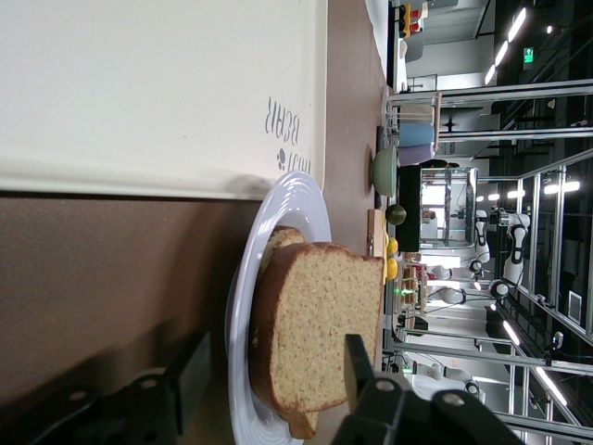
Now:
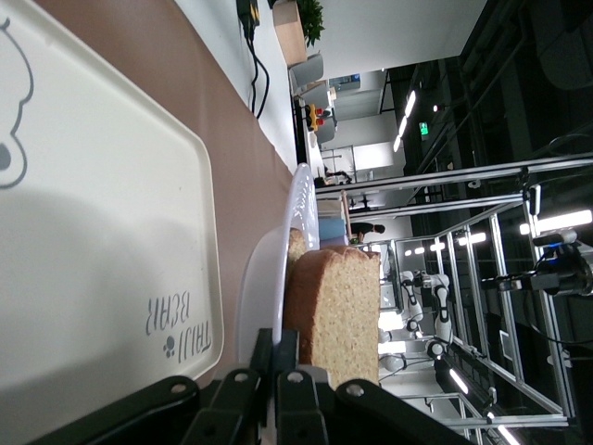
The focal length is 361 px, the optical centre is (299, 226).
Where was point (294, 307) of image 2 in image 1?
moved
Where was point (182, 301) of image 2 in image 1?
[294, 125]
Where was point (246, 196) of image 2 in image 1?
[346, 61]
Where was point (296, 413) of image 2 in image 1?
on the gripper
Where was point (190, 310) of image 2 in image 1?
[298, 137]
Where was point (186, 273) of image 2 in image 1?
[298, 98]
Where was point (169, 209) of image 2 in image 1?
[289, 17]
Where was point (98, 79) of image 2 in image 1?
out of view
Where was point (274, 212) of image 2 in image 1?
[366, 100]
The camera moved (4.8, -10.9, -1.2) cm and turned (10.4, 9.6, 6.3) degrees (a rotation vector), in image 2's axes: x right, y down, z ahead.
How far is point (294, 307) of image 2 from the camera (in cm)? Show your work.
Same point in image 1: it moved, so can't triangulate
Estimated depth: about 17.3 cm
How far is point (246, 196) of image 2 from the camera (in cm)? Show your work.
Same point in image 1: (346, 61)
Lens distortion: small
Corrected for the turn = (346, 61) rotated by (-10.4, -9.6, -6.3) degrees = (270, 135)
Shift in y = 135 - 196 = -61 px
Pixels from centre = 135 - 226 = -91 px
Depth = (focal length * move down - pixels from centre * move ahead) / shift = (361 * (-10.9) - (-91) * (-1.2)) / (-61) = (-3934.9 - 109.2) / (-61) = -4044.1 / (-61) = 66.3 cm
